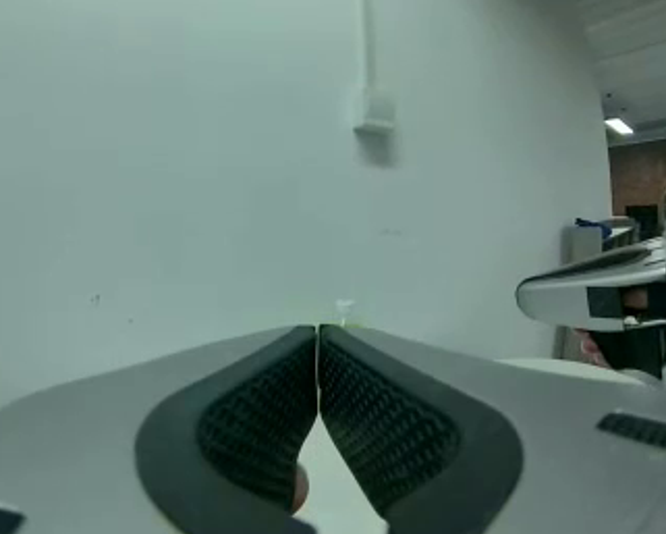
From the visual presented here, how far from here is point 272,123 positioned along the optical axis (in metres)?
0.561

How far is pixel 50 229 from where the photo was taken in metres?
0.411

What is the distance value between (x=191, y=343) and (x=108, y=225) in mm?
256

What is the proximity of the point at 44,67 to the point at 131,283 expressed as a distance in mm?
412

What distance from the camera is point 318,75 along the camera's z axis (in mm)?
588

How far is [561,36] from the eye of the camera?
1224mm

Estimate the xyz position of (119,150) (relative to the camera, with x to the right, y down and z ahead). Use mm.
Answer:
(-365, -178, 439)

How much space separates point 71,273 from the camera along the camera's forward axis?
1.446 ft

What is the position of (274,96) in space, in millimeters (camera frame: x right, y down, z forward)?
(-116, -334, 552)

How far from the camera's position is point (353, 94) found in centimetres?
63.8

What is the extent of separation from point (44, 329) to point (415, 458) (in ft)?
2.026

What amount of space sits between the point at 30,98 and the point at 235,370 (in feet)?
2.016

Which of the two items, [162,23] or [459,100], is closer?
[162,23]

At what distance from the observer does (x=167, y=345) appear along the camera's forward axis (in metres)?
0.539

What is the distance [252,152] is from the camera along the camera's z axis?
0.554 metres

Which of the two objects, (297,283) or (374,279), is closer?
(297,283)

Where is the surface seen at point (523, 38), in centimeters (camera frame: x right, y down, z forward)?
(86.3, -92.7, 100.5)

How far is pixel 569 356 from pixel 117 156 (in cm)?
178.0

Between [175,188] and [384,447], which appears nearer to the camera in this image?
[384,447]

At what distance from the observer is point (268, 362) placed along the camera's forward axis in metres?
0.094

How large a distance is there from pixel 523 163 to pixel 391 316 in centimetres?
79.0

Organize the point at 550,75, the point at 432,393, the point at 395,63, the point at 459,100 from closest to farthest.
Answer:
the point at 432,393
the point at 395,63
the point at 459,100
the point at 550,75

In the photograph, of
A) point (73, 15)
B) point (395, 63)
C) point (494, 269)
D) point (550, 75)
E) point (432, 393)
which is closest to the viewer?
point (432, 393)
